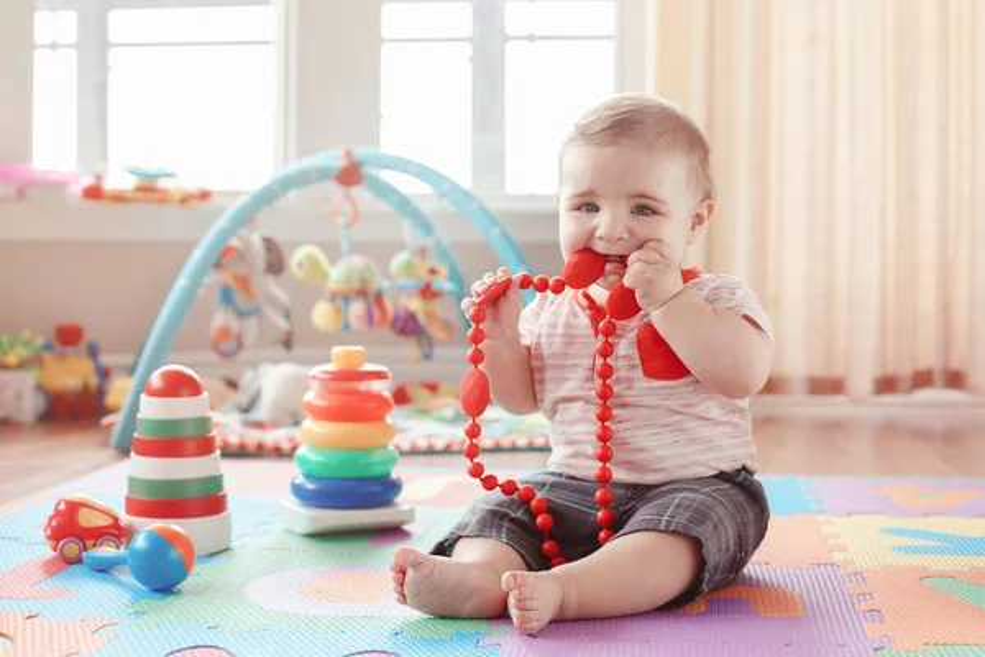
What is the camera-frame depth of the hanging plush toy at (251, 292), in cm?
248.8
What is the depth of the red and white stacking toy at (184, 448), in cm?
128.8
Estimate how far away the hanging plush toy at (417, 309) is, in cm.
259.2
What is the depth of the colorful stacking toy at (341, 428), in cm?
143.1
